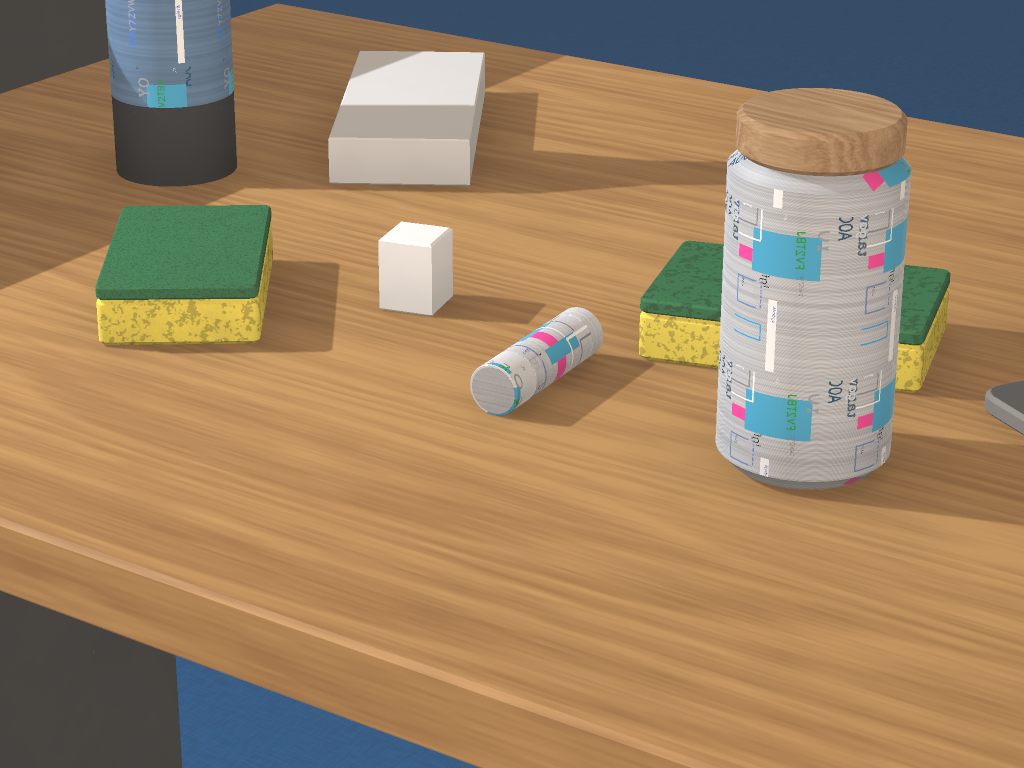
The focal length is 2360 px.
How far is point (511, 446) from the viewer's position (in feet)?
2.891

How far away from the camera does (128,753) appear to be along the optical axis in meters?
1.748

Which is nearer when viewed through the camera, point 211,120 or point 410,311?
point 410,311

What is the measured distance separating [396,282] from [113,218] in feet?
0.602

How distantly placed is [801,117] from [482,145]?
1.398ft

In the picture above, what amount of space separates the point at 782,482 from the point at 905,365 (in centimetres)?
10.5

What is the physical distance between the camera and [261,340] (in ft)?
3.201

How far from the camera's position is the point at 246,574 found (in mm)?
787

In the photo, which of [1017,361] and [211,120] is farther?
[211,120]

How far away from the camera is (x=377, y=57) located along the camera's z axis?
1.286 meters

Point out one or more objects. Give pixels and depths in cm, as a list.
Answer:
- block [415, 268]: 99.4 cm
- battery [536, 361]: 91.2 cm

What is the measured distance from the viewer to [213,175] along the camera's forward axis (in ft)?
3.818

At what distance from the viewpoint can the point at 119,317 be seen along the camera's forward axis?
0.964 meters

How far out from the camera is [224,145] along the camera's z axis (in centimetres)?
116.5

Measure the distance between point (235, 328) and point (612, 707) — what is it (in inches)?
12.52

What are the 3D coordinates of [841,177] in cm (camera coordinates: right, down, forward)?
(11.2, -7.0, 80.0)

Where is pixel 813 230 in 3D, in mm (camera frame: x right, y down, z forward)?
(103, -52, 803)

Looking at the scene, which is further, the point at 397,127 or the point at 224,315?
the point at 397,127
